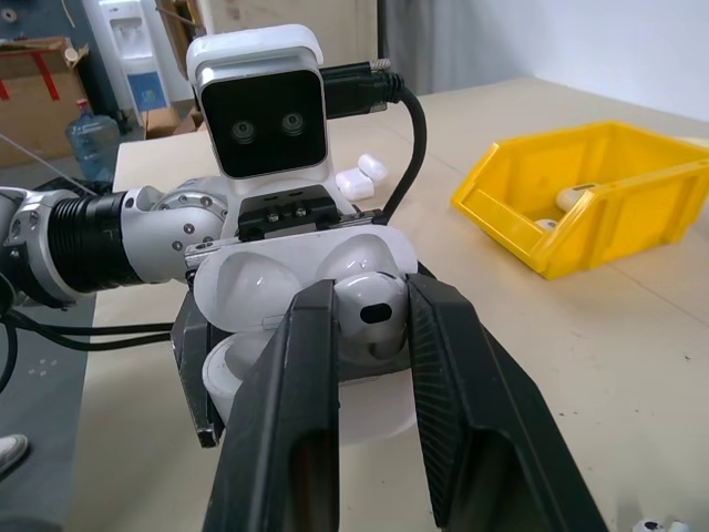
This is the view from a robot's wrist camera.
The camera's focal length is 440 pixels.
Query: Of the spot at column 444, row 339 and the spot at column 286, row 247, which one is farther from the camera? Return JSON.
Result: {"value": "spot at column 286, row 247"}
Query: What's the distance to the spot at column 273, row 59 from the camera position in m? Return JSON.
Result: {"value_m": 0.144}
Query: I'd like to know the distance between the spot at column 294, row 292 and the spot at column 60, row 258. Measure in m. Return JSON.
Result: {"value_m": 0.196}
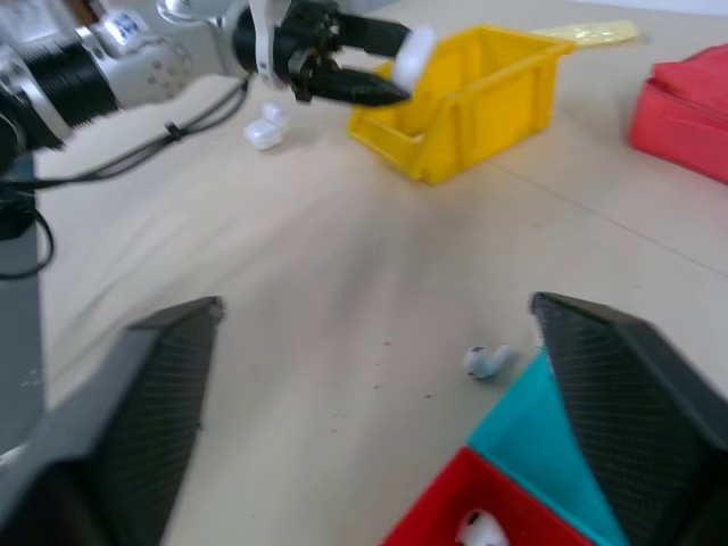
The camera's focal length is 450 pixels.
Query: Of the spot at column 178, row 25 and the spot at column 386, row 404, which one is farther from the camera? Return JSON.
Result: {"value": "spot at column 178, row 25"}
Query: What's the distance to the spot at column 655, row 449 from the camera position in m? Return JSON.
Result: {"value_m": 0.064}
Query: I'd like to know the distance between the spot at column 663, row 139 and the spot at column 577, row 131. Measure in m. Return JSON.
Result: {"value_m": 0.084}
